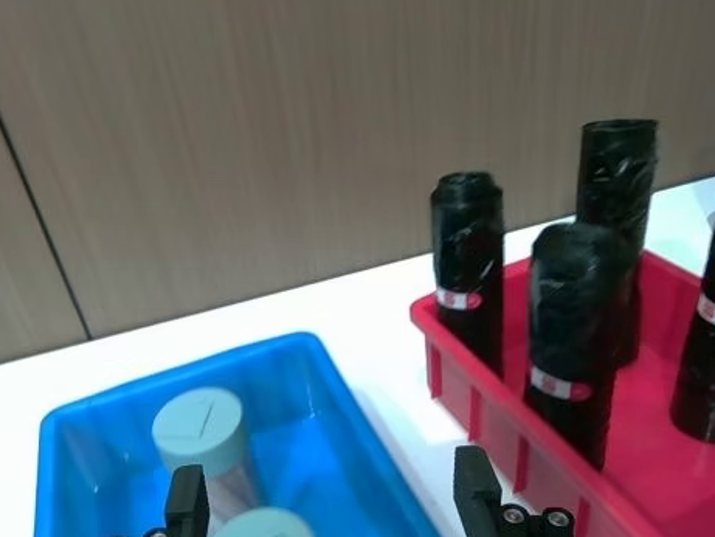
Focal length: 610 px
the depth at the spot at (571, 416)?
about 31.5 centimetres
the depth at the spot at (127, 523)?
about 36.3 centimetres
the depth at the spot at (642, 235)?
about 42.4 centimetres
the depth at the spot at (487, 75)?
about 55.6 centimetres
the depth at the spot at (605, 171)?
about 39.7 centimetres
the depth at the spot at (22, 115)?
about 44.2 centimetres
